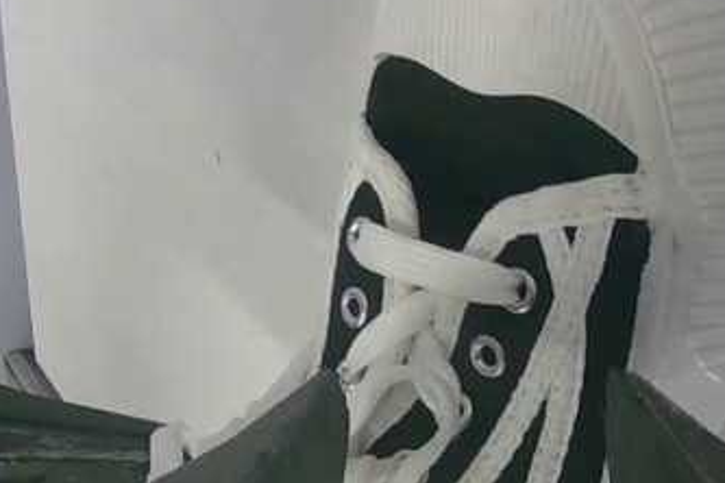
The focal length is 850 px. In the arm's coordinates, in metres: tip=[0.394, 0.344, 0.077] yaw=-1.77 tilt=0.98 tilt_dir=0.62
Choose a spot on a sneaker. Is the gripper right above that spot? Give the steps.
Sneaker: at (564, 212)
Where the gripper would land: (541, 367)
Error right in the image ≈ 0.004 m
Error up in the image ≈ 0.030 m
Image right, in the arm's axes = (cos(yaw), sin(yaw)) = (cos(-1.77), sin(-1.77)) = (-0.198, -0.980)
Image up, in the arm's axes = (-sin(yaw), cos(yaw)) = (0.980, -0.198)
Move = error right * image right + error up * image up = 0.004 * (-0.198, -0.980) + 0.030 * (0.980, -0.198) = (0.029, -0.010) m
New position = tip + move = (0.394, 0.344) + (0.029, -0.010) = (0.423, 0.334) m
Length of the move = sqrt(0.029^2 + (-0.010)^2) = 0.031 m
Lined up (within 0.02 m)? 0.031 >= 0.02, so no
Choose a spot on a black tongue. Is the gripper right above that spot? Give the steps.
Black tongue: at (469, 149)
Where the gripper would land: (541, 367)
Error right in the image ≈ -0.024 m
Error up in the image ≈ 0.039 m
Image right, in the arm's axes = (cos(yaw), sin(yaw)) = (cos(-1.77), sin(-1.77)) = (-0.198, -0.980)
Image up, in the arm's axes = (-sin(yaw), cos(yaw)) = (0.980, -0.198)
Move = error right * image right + error up * image up = -0.024 * (-0.198, -0.980) + 0.039 * (0.980, -0.198) = (0.043, 0.016) m
New position = tip + move = (0.394, 0.344) + (0.043, 0.016) = (0.437, 0.360) m
Length of the move = sqrt(0.043^2 + 0.016^2) = 0.046 m
Lined up (within 0.02 m)? 0.046 >= 0.02, so no
